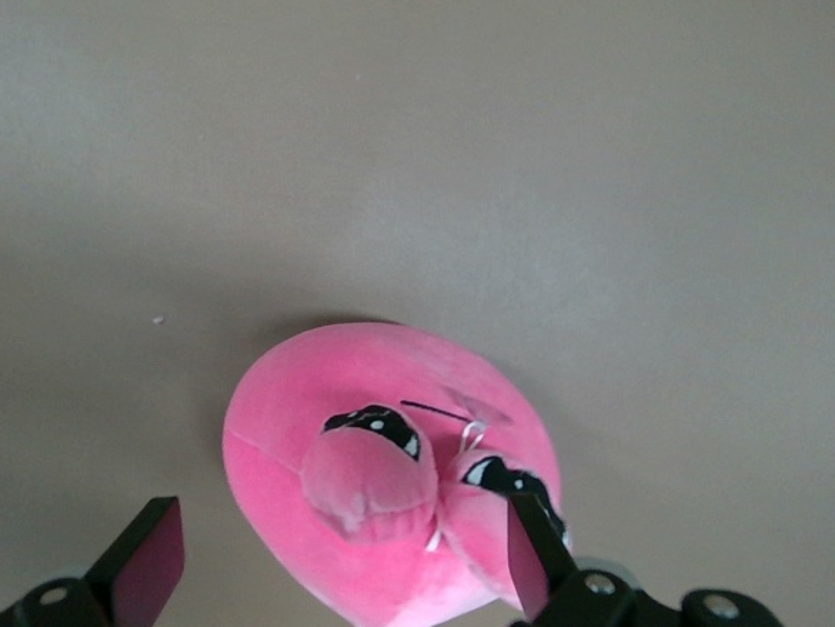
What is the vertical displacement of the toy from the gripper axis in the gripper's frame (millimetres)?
Roughly 8 mm up.
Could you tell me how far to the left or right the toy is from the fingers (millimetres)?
11 mm right to line up with the toy.
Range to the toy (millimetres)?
Roughly 190 mm from the viewpoint.
